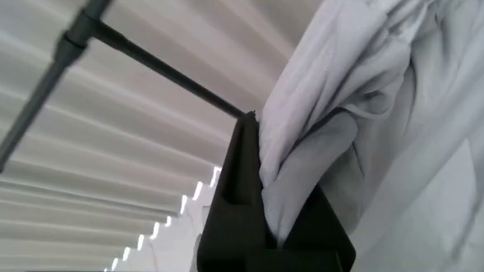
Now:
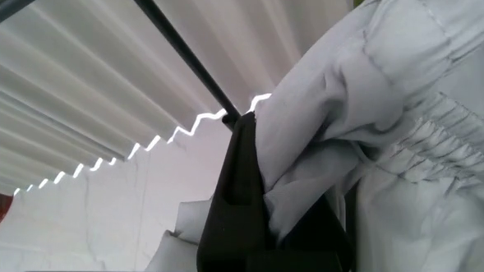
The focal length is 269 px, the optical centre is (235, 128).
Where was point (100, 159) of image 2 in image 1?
[157, 224]
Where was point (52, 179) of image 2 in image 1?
[120, 257]
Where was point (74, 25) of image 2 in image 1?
[95, 110]
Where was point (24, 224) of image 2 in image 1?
out of view
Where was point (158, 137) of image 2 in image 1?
[200, 183]
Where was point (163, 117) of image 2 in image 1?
[198, 163]
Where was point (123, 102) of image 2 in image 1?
[158, 161]
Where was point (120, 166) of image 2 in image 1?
[176, 223]
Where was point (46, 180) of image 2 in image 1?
[116, 259]
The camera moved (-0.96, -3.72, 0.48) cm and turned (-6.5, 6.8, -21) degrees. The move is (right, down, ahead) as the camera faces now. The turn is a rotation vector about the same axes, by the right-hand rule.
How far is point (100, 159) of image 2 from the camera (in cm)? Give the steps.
Same point in image 1: (157, 224)
Lens distortion: small
Without the rotation = (157, 224) rotated by (6.5, -6.8, 21) degrees = (99, 155)
Disparity in y = 155 − 159 = -4 px, too small to triangulate
Estimated depth ≈ 193.0 cm
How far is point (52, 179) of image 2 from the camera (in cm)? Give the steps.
Same point in image 1: (120, 257)
Lens distortion: small
Without the rotation = (120, 257) rotated by (6.5, -6.8, 21) degrees = (51, 173)
Disparity in y = 173 − 179 = -6 px, too small to triangulate
Estimated depth ≈ 214.0 cm
